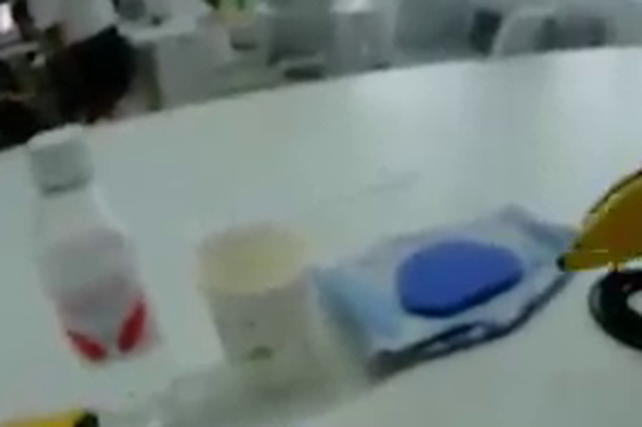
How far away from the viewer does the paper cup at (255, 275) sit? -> about 28.3 cm
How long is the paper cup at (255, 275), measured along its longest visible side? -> about 10.2 cm
